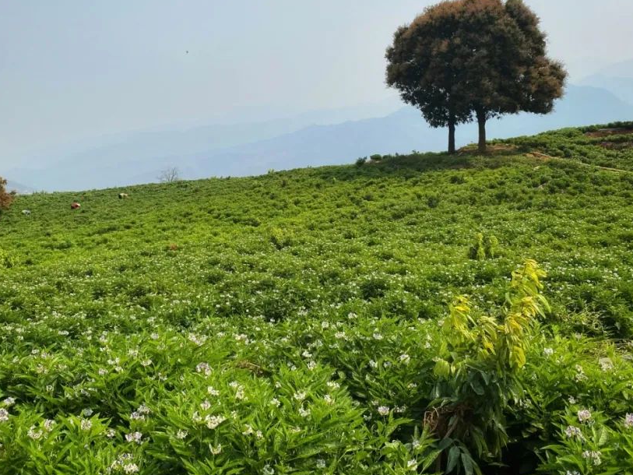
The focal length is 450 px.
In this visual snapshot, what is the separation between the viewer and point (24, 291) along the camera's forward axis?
1133 centimetres

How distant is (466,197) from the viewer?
23.4 m

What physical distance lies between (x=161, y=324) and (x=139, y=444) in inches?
158

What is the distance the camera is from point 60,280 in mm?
12577

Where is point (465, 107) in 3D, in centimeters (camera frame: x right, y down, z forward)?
(1104, -973, 3450)

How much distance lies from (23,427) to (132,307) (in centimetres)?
546

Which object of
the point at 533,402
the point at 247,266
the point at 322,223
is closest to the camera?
the point at 533,402

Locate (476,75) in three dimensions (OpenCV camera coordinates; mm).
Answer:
(11360, -11612, 32895)

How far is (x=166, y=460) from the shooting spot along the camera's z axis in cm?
353

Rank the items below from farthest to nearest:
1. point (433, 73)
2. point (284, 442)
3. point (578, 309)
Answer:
point (433, 73) > point (578, 309) > point (284, 442)

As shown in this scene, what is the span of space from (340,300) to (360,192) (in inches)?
705

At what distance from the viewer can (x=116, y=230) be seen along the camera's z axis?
24.9 m

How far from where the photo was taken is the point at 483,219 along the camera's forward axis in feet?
63.7

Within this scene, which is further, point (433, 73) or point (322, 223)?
point (433, 73)

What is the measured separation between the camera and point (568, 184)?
23856mm

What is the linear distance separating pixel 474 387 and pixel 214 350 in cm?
316

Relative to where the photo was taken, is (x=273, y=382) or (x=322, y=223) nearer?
(x=273, y=382)

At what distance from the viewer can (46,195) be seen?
37170mm

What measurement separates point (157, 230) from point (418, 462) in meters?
21.8

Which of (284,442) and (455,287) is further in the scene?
(455,287)

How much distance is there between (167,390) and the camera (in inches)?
191

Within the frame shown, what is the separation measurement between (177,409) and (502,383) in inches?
122

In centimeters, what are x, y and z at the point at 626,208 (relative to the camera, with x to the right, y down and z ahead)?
(1247, -121, 1936)
